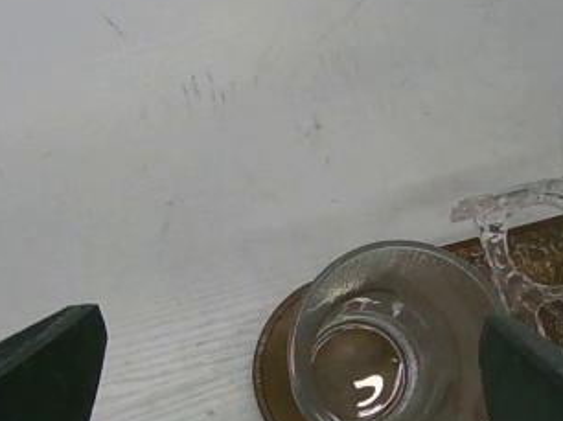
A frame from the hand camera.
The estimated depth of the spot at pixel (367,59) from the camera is 44cm.
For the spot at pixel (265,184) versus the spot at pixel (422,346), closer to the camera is the spot at pixel (422,346).
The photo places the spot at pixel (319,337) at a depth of 34cm.
